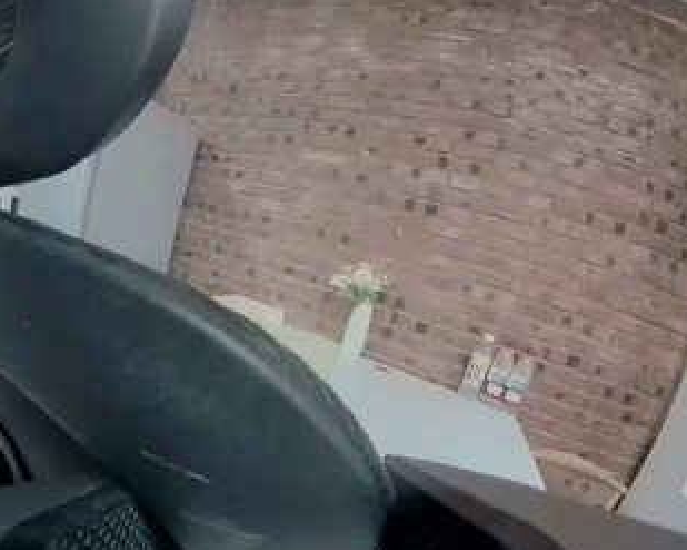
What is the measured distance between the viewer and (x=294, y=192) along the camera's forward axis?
4.468 feet

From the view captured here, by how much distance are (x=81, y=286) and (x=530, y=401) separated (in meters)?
1.349

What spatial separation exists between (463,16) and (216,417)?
1.631m

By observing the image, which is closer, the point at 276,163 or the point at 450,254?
the point at 450,254

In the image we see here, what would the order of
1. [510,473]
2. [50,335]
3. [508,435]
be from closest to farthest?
[50,335]
[510,473]
[508,435]

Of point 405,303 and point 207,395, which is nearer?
point 207,395

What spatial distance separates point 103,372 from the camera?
0.057m

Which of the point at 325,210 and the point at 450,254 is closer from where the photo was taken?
the point at 450,254

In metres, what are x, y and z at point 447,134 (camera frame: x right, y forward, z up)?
(0.391, 1.202, 0.511)

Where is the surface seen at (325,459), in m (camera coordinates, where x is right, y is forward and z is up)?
(-0.003, 0.065, -0.039)

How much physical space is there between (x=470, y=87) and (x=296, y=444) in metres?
1.422

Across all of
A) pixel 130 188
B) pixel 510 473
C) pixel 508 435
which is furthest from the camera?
pixel 130 188

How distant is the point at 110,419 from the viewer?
0.190 feet

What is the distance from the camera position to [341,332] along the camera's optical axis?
129.9cm

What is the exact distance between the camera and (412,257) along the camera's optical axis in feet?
4.049

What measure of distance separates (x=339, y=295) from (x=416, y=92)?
83.7 centimetres

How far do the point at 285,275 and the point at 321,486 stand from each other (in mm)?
1325

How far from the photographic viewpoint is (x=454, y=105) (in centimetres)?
119.5

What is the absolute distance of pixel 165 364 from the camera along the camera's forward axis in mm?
59

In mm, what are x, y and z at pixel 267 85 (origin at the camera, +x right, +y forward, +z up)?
(-316, 1407, 868)

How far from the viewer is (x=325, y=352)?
45.82 inches

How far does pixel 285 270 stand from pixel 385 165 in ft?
1.869

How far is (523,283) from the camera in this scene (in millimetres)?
1128
